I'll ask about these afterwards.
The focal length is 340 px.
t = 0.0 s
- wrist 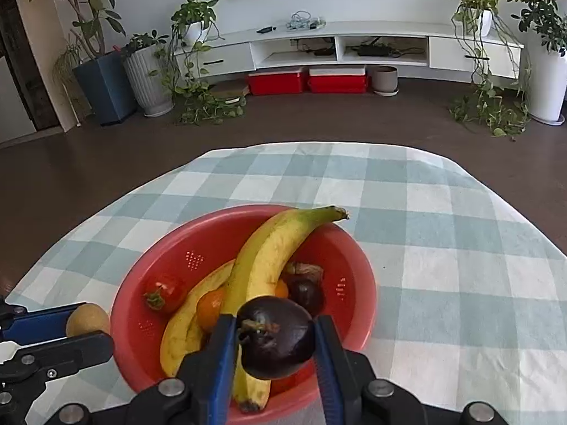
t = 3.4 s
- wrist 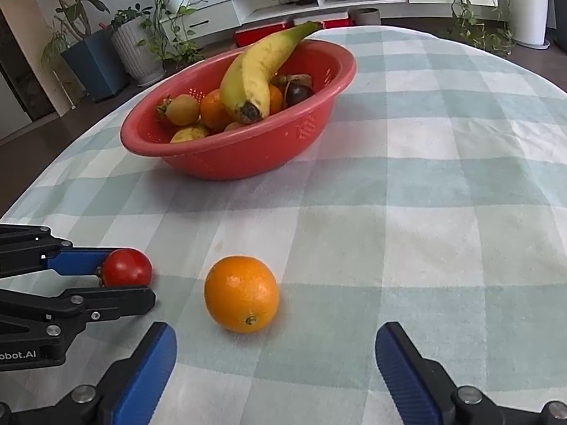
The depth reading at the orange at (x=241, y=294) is 0.15m.
